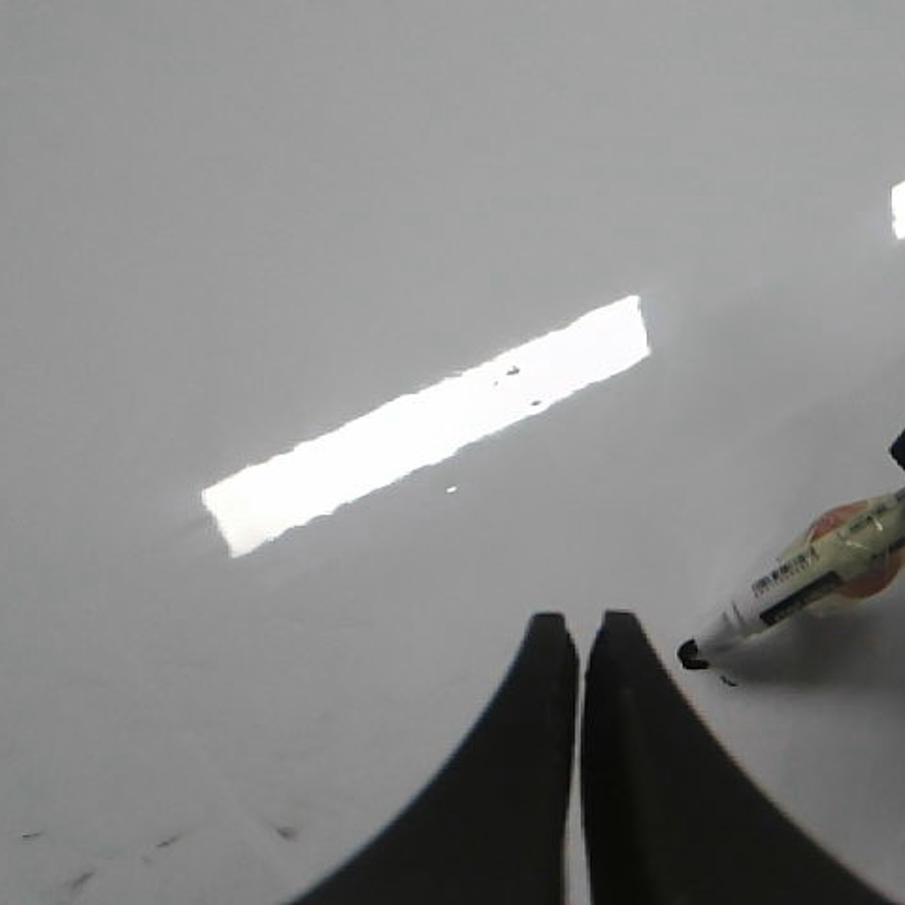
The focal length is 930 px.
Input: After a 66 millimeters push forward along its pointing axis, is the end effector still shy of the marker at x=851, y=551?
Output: Yes.
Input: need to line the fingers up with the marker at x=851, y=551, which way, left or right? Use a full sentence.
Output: Relative to my fingers, the marker at x=851, y=551 is on my right.
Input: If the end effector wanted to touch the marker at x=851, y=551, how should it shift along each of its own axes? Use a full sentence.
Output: Using the gripper's own axes, the move from the fingertips to the marker at x=851, y=551 is 80 millimeters to the right, 59 millimeters down and 140 millimeters forward.
